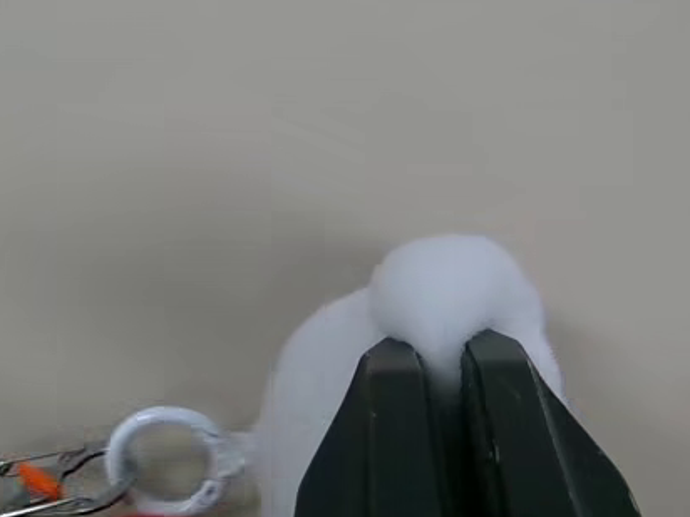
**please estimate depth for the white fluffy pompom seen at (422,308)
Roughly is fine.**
Roughly 9 cm.

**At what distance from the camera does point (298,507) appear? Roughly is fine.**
The camera is 7 cm from point (298,507).

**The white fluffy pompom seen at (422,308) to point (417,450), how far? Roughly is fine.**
3 cm

